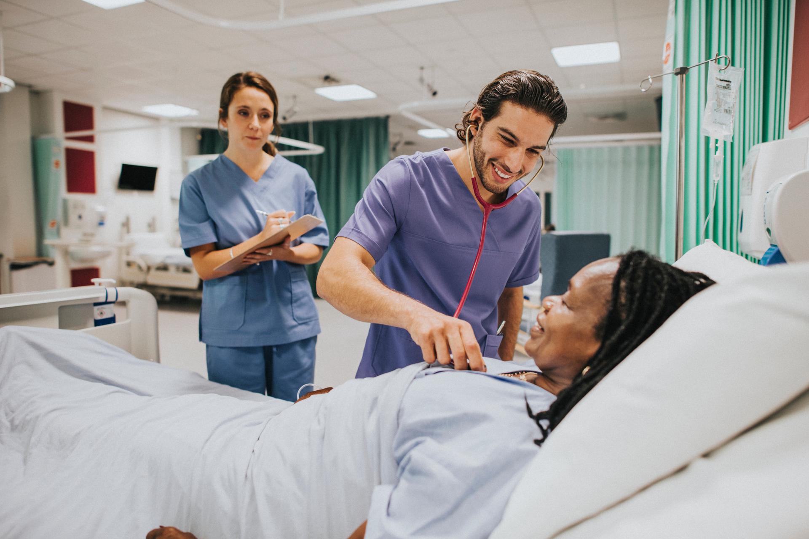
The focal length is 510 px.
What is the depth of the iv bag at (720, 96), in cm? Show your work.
Edge pixels: (729, 66), (716, 139)
Real size ≈ 20.7 cm
Apparent size = √((729 − 716)² + (139 − 66)²) = 74 px
Distance = focal length × real size ÷ apparent size = 510 × 20.7 ÷ 74 = 142.7 cm
